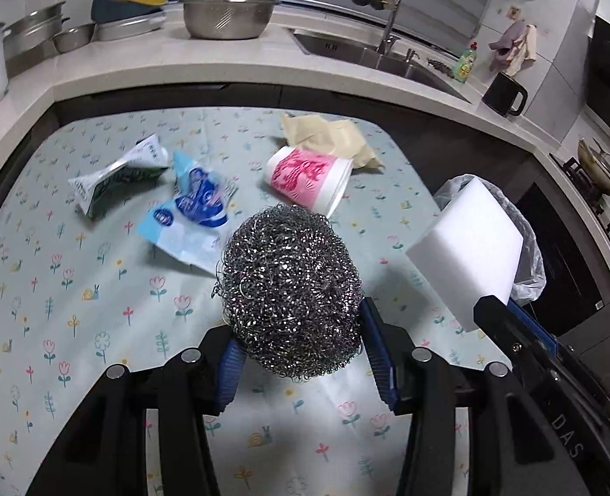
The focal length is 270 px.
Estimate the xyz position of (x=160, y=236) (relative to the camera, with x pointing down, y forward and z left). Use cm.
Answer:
(-0.8, 19.8, 11.8)

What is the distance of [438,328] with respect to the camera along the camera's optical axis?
9.63 inches

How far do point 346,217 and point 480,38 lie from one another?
1373 mm

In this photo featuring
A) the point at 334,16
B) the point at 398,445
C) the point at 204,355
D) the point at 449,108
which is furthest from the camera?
the point at 334,16

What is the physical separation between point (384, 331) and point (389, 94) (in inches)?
22.38

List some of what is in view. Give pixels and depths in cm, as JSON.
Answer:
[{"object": "crumpled tan paper bag", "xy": [330, 137], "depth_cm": 31.8}, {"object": "green-and-white pouch", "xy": [120, 177], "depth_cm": 24.9}, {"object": "blue-and-white wrapper", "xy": [195, 221], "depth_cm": 21.9}, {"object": "steel wool scourer", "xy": [291, 286], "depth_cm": 10.0}, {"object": "tipped pink-and-white paper cup", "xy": [308, 180], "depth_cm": 27.3}]

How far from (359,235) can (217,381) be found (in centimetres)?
24.5

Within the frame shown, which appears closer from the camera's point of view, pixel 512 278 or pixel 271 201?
pixel 512 278

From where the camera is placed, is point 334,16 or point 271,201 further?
point 334,16

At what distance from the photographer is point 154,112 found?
0.369 m

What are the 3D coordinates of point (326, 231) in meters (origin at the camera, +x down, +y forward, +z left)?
(-0.008, 0.123, -0.010)

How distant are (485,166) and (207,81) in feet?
3.029

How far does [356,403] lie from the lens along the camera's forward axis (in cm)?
19.1

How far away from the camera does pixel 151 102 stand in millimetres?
396

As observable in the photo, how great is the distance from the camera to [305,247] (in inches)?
4.38

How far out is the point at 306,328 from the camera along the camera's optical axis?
0.098m

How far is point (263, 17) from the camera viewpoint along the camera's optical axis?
48.0 cm

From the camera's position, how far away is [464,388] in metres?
0.064
